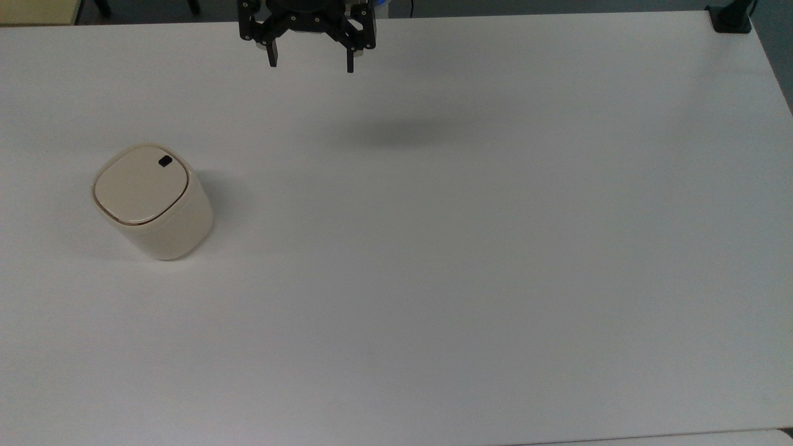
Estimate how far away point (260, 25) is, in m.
0.624
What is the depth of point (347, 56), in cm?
64.3
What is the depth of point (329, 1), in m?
0.552
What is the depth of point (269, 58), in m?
0.650
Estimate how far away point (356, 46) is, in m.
0.627
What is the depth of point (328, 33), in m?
0.602
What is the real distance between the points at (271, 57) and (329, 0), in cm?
12.9
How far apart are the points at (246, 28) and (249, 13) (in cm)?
2.3
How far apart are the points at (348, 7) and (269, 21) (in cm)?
10.0
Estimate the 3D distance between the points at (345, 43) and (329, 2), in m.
0.069
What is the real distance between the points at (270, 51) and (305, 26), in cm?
6.1
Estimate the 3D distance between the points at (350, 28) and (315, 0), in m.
0.091
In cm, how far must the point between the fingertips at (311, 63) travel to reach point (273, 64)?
4.6
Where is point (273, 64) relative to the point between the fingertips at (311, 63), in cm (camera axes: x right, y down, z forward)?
-4.4, 0.5, -1.2
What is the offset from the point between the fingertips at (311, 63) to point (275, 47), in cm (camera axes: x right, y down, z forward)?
-4.1, -1.5, -1.4
